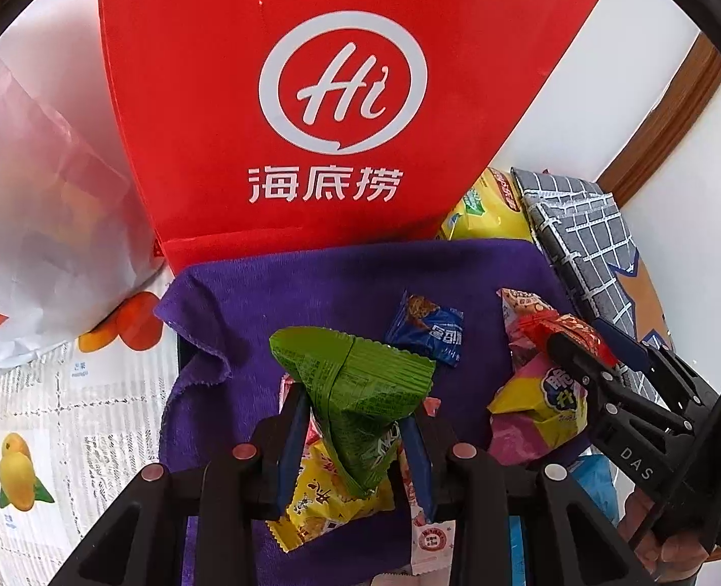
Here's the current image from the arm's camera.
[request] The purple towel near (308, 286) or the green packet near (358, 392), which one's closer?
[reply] the green packet
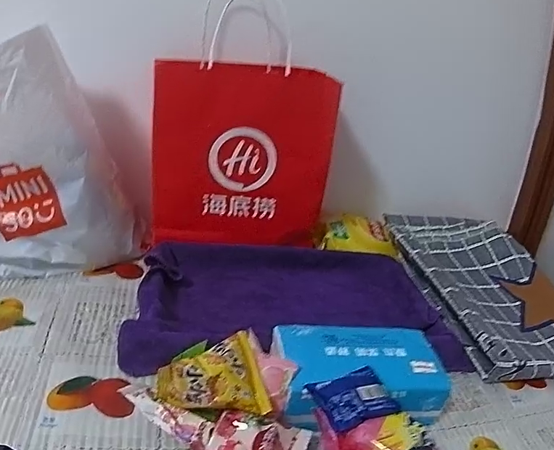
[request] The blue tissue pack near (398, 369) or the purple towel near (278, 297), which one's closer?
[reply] the blue tissue pack
